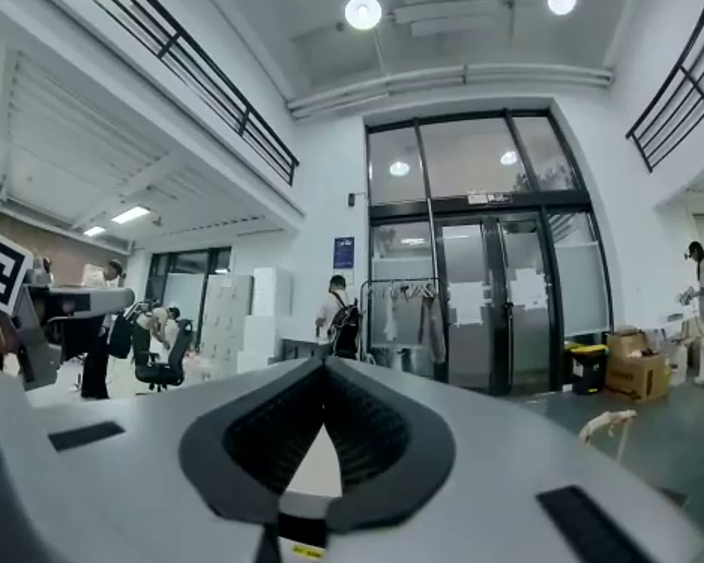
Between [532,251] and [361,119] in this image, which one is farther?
[361,119]

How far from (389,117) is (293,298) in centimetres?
303.8

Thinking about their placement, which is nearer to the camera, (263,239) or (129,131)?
(129,131)

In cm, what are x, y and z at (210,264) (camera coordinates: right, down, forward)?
(-253.9, -25.1, 363.5)

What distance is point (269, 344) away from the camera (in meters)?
2.382

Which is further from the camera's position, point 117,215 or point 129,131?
point 117,215

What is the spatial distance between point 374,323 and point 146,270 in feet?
16.952

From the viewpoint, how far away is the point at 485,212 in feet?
8.374

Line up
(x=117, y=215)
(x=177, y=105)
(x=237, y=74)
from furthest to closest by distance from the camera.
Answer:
(x=117, y=215), (x=237, y=74), (x=177, y=105)

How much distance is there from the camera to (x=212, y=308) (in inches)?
108.03

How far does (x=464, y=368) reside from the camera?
7.909 feet

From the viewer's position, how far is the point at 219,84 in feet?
5.234

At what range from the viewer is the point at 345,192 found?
2860mm

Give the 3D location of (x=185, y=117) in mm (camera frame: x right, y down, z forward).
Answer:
(-1267, -1238, 1193)

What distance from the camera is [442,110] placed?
274.0 cm

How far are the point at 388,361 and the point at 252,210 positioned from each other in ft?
8.617

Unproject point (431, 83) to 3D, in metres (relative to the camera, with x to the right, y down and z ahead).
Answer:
(1.216, -2.743, 2.455)

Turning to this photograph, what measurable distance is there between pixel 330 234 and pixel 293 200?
2.151 feet

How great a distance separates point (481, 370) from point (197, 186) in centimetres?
385.9

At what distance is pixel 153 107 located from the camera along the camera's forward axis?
93.9 centimetres

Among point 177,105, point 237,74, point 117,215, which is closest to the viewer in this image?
point 177,105

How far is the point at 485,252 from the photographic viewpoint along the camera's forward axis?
251.3 centimetres

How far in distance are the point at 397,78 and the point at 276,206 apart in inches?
97.52
